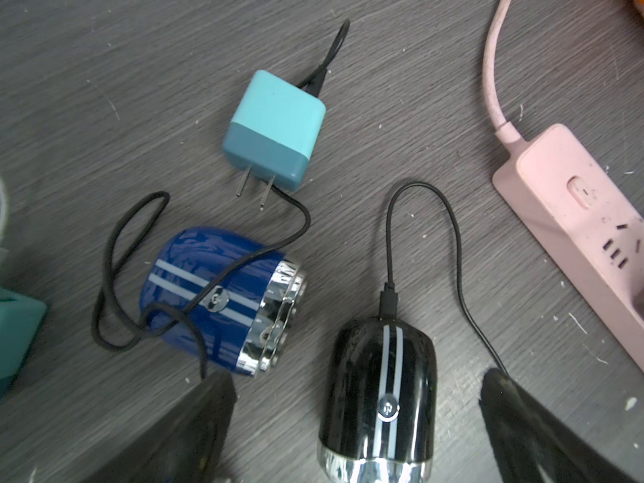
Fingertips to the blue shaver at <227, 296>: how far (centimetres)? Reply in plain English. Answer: Measured from the fingertips, the blue shaver at <227, 296> is 6.4 cm away.
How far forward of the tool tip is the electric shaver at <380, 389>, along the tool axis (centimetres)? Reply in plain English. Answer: Along the gripper's pointing direction, the electric shaver at <380, 389> lies ahead of the fingertips by 1.6 cm.
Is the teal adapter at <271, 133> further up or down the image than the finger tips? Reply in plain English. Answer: In the image, the teal adapter at <271, 133> appears further up.
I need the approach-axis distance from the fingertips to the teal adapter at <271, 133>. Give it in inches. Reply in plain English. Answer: The teal adapter at <271, 133> lies ahead of the gripper tips, along the gripper axis, by 3.0 in.
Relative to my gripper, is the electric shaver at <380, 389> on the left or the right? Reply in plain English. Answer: To center on the electric shaver at <380, 389>, the arm must translate right.
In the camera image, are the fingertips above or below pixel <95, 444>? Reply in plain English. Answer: In the camera image, the fingertips are above pixel <95, 444>.
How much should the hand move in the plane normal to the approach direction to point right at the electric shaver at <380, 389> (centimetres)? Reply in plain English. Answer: To line the gripper up with the electric shaver at <380, 389> in its own frame, it should move 1.3 cm to the right and 2.6 cm down.
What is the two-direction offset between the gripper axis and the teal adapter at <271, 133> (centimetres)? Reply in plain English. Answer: Aligning the claw with the teal adapter at <271, 133> in the gripper frame takes 3.9 cm to the left and 6.9 cm up.
